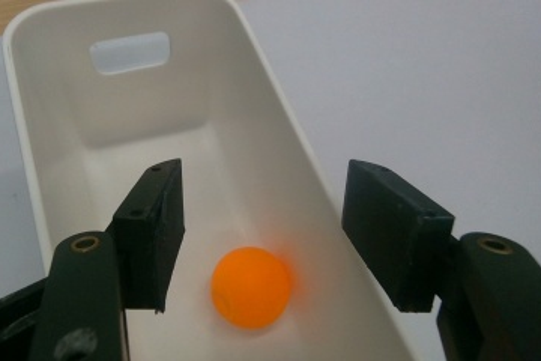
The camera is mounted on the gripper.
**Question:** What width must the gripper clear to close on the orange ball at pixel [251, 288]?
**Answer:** 4.4 cm

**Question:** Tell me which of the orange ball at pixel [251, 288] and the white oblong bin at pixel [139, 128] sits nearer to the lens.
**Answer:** The orange ball

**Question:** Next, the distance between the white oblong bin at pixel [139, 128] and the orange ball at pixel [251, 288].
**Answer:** 12.2 cm

